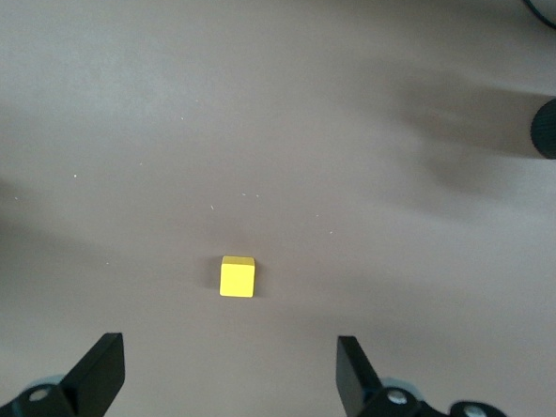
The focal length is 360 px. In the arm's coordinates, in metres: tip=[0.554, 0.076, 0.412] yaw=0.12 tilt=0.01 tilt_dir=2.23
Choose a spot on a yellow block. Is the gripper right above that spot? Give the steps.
Yellow block: pixel (237, 276)
Spot straight below the gripper: (250, 223)
Offset right in the image ≈ -0.020 m
Offset up in the image ≈ -0.074 m
Image right, in the arm's axes = (cos(yaw), sin(yaw)) = (cos(0.12), sin(0.12)) = (0.993, 0.120)
Image up, in the arm's axes = (-sin(yaw), cos(yaw)) = (-0.120, 0.993)
Move = offset right × image right + offset up × image up = -0.020 × (0.993, 0.120) + (-0.074) × (-0.120, 0.993) = (-0.011, -0.076) m
Goal = tip + move = (0.554, 0.076) + (-0.011, -0.076) = (0.543, 0.000) m
Distance to move = √((-0.011)² + (-0.076)²) = 0.077 m
Lined up (within 0.02 m)? 0.077 ≥ 0.02, so no
